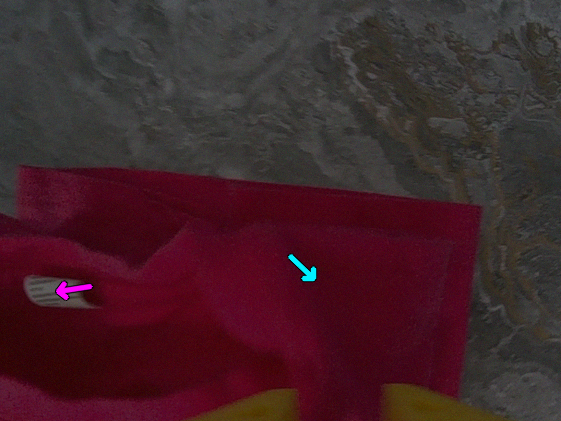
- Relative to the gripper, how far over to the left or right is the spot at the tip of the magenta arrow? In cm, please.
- Left: 11.0 cm
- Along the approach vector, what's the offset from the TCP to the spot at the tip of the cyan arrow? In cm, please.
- 6.4 cm
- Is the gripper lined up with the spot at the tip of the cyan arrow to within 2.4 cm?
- Yes
